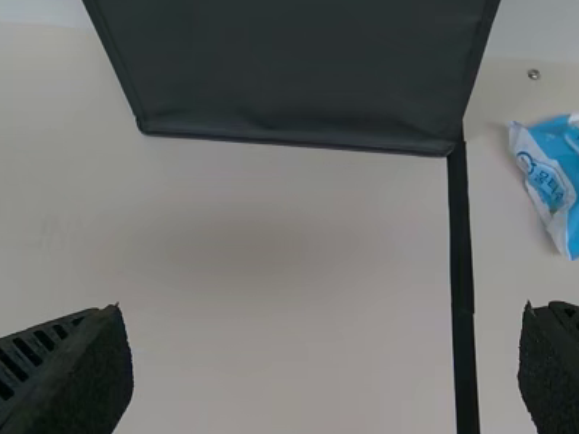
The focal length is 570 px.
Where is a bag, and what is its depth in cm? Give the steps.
Pixel: (304, 40)
Opposite edges: (105, 45), (483, 45)
Apparent size = 483 − 105 = 378 px
Physical size ≈ 29.1 cm
Distance = focal length × physical size / apparent size = 570 × 29.1 / 378 = 43.9 cm
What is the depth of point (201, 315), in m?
0.455
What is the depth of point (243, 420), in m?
0.422
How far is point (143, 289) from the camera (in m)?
0.460
